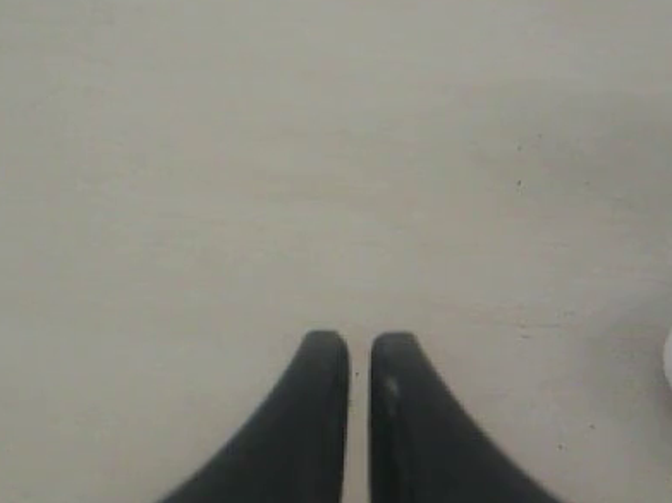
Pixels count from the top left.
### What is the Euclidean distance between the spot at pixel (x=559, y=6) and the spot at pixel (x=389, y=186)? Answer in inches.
9.0 inches

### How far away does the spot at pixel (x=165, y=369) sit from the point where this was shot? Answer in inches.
13.1 inches

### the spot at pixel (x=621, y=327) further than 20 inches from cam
Nope

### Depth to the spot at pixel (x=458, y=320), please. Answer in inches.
13.9 inches

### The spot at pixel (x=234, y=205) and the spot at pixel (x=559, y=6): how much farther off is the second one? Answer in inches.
6.0 inches

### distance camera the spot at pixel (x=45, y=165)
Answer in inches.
16.6 inches

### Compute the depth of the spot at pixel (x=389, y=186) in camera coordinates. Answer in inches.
16.4 inches

